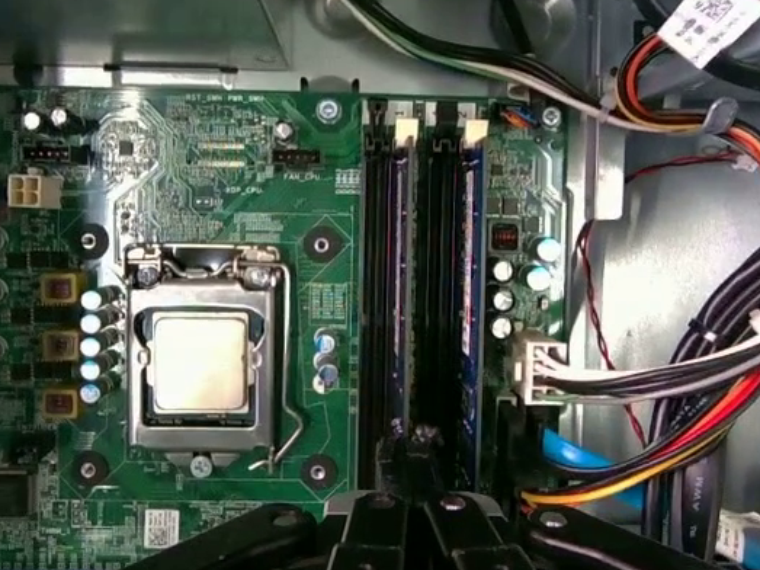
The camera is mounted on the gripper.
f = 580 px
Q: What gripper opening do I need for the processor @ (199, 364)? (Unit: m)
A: 0.031m or so.
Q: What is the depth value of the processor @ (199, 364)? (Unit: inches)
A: I'd estimate 7.2in.
